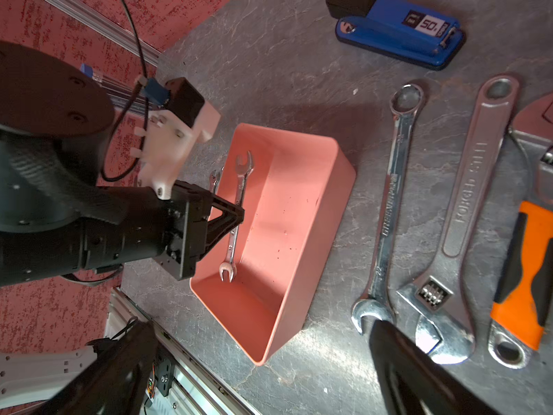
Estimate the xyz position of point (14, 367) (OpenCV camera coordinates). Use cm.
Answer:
(-35.9, 20.5, 29.3)

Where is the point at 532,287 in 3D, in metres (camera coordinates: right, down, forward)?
(0.194, 0.057, 0.194)

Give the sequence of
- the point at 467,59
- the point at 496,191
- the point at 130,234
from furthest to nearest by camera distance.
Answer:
the point at 467,59
the point at 496,191
the point at 130,234

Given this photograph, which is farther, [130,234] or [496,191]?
[496,191]

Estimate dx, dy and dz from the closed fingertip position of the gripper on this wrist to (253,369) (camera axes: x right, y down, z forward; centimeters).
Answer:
(-2.9, 17.9, 25.7)

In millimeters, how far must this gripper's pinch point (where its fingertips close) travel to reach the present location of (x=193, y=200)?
111

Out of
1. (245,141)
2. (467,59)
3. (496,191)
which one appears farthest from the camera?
(245,141)

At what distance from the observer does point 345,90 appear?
1.044 feet

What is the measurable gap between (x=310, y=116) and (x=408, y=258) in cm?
21.6

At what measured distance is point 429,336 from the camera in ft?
0.741

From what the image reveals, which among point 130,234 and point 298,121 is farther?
point 298,121

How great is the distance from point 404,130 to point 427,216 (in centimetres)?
9.0

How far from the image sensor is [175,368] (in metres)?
0.464

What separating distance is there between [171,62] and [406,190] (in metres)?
0.710

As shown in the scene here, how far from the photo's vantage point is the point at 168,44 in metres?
0.691

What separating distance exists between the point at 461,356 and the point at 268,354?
0.558 ft

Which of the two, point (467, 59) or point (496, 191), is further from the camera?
point (467, 59)

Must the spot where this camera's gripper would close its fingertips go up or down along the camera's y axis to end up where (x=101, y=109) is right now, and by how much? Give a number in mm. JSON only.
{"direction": "up", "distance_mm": 93}

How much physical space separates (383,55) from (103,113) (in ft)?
1.033

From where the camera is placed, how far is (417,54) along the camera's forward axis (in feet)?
0.859

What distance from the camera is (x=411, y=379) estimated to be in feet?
0.249

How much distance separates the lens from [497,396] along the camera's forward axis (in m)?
0.208

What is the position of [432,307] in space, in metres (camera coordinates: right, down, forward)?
(0.143, 0.086, 0.228)

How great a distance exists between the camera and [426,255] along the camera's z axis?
247mm

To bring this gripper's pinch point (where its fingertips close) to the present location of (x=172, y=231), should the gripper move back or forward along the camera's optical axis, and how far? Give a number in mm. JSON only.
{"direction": "forward", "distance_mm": 87}

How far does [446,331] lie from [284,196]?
0.225 metres

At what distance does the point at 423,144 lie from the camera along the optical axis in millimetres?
259
